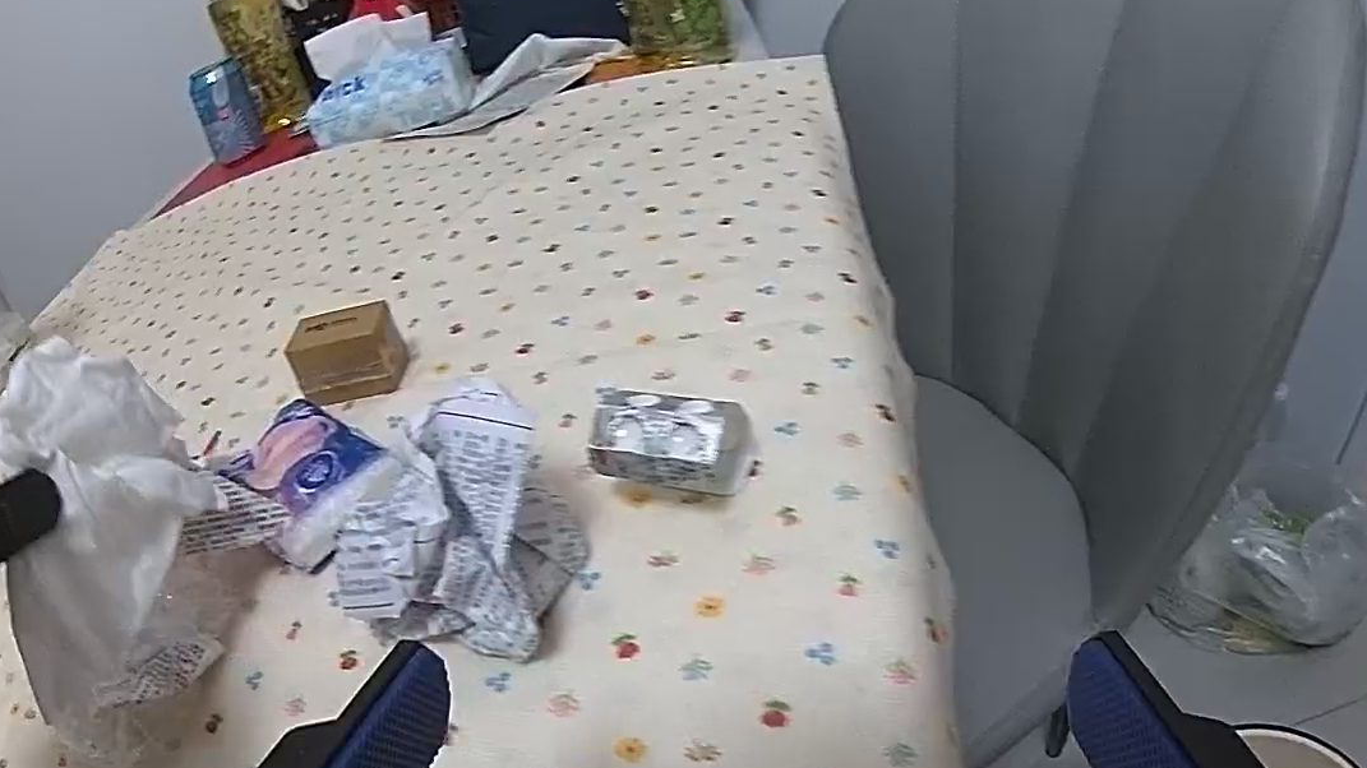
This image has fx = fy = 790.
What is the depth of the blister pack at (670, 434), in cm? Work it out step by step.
Actual size ≈ 3.0 cm
Edges: (663, 494), (676, 394)
Apparent size = √((676 − 663)² + (494 − 394)²) = 101 px
Distance from the camera = focal length × actual size / apparent size = 790 × 3.0 / 101 = 23.5 cm
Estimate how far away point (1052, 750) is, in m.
0.841
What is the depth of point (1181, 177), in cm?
44.7
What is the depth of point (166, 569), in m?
0.179
